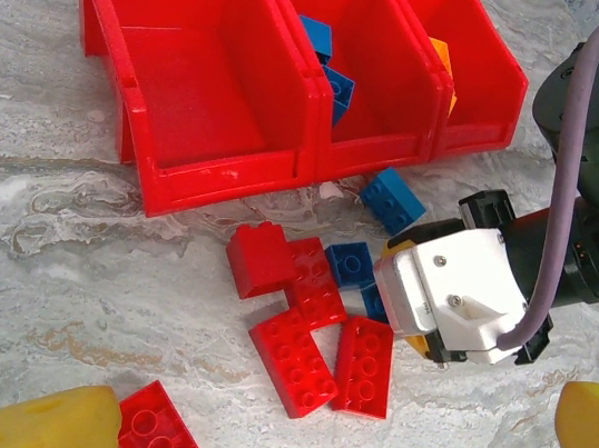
To grab the red plastic brick at (157, 445) from the side while staying clear of the red lego at (364, 355), approach from its right or left side, camera's view?
=> Left.
With pixel rows counted downward from the top edge, which has the smaller row number, the red lego at (364, 355) or the red plastic brick at (157, 445)?
=> The red lego.
Does nudging the red lego at (364, 355) toward the right edge of the picture mean closing in on the red plastic brick at (157, 445) sideways?
=> No.
Going from the bottom of the image toward the top, which do you get to later: the red lego at (364, 355) or the red plastic brick at (157, 445)?
=> The red lego.
